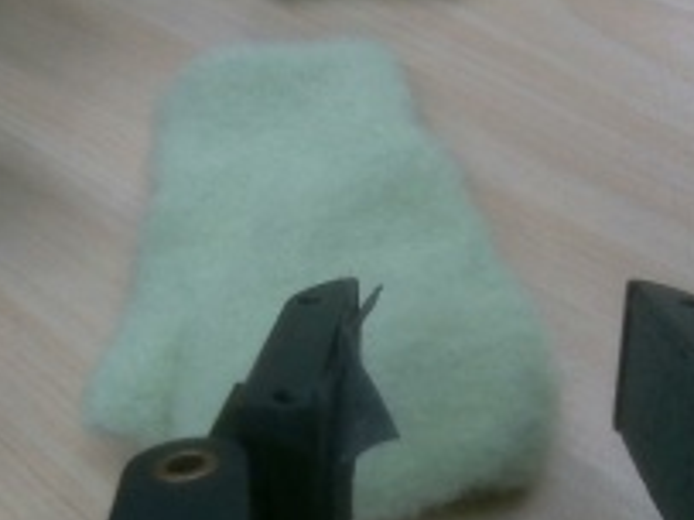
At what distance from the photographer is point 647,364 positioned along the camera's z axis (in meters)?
0.090

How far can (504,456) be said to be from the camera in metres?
0.119

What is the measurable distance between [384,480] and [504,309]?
0.119ft

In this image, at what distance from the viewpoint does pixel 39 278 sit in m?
0.180

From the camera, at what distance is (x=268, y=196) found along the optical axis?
6.15 inches

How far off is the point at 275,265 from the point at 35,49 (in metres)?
0.122

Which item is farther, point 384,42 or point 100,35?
point 100,35

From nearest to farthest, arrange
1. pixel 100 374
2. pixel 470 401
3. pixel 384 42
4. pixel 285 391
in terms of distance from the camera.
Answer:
pixel 285 391 < pixel 470 401 < pixel 100 374 < pixel 384 42

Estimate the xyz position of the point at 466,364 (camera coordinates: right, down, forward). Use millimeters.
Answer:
(21, 18, 124)

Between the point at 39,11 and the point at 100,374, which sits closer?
the point at 100,374

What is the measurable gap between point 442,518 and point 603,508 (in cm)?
2.9

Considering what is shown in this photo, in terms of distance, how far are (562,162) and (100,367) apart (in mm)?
107

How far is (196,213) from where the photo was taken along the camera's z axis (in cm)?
15.9

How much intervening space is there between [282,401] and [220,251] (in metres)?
0.082

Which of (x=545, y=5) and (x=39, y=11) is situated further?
(x=39, y=11)

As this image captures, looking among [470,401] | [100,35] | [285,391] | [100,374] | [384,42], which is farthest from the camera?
[100,35]

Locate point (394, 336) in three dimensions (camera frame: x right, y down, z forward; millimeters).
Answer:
(9, 13, 129)

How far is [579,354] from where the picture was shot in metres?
0.143

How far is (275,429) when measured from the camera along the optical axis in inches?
2.84

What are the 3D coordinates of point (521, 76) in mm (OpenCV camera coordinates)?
(43, -45, 182)

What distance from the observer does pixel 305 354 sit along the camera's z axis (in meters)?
0.082

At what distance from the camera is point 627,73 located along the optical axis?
176 millimetres
